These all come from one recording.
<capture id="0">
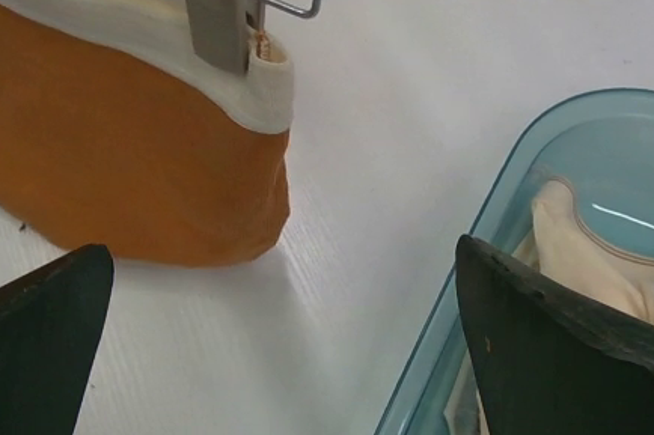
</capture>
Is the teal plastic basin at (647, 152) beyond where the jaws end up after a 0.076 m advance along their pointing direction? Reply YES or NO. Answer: YES
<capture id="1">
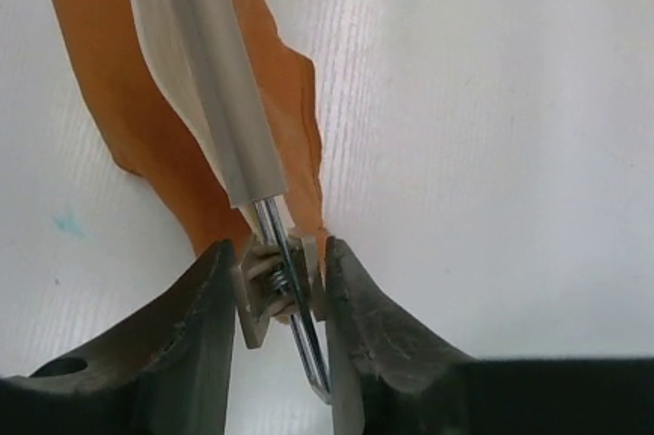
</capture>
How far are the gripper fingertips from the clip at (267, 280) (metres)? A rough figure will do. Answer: 0.01 m
